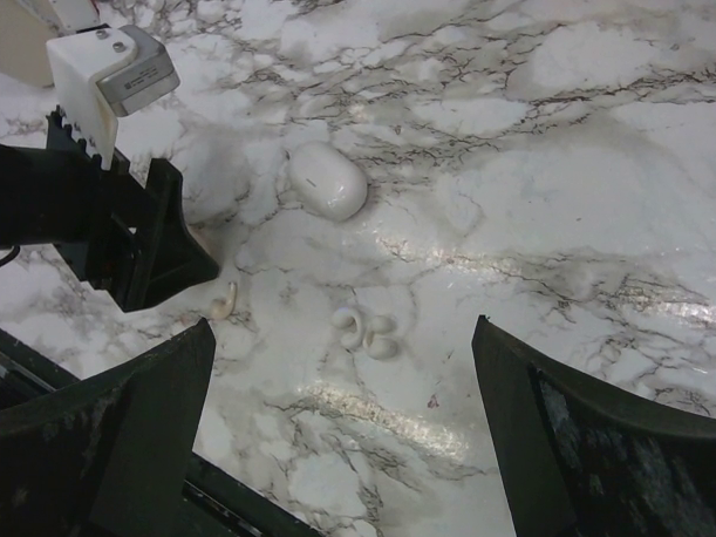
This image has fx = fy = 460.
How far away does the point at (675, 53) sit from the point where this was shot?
approximately 25.1 cm
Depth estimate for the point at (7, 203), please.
approximately 24.0 cm
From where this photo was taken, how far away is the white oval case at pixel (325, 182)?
approximately 31.1 cm
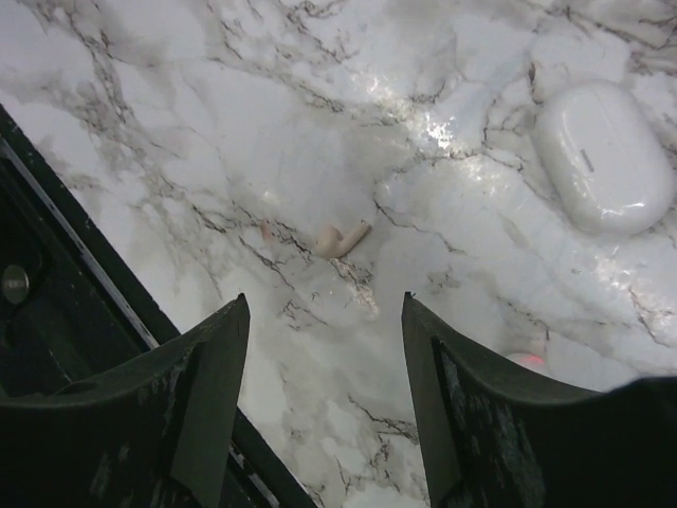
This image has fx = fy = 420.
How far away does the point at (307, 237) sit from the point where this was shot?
approximately 23.6 cm
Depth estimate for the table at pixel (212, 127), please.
approximately 25.9 cm
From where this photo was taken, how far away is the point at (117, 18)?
approximately 28.6 cm
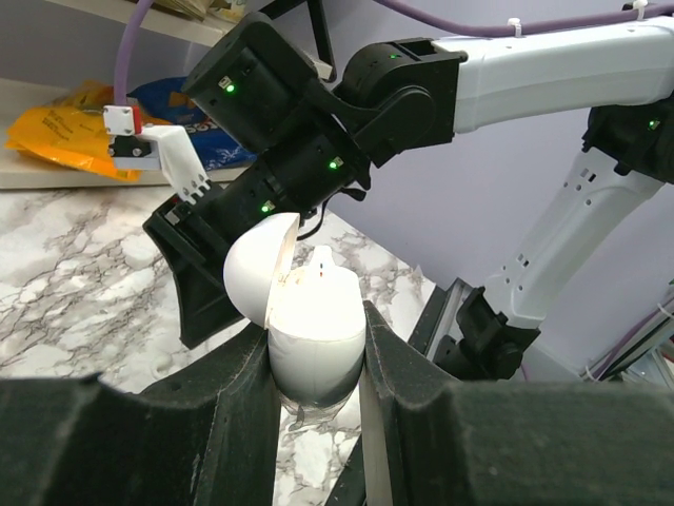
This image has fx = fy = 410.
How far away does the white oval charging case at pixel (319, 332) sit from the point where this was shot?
approximately 9.1 cm
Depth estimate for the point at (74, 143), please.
approximately 46.9 cm
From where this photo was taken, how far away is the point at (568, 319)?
approximately 74.7 cm
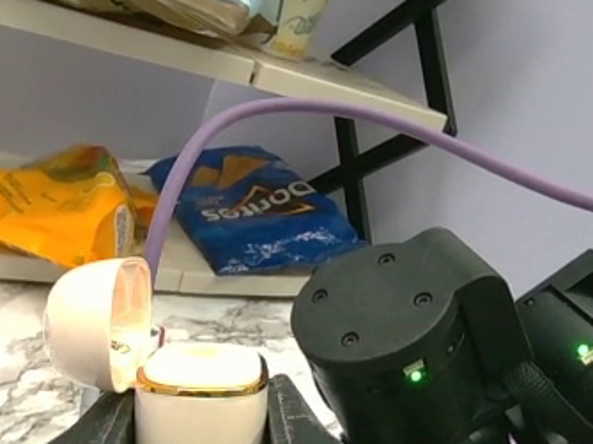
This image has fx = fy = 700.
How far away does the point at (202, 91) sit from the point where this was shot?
approximately 100.4 cm
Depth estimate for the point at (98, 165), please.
approximately 61.2 cm
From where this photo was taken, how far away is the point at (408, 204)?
approximately 89.5 cm
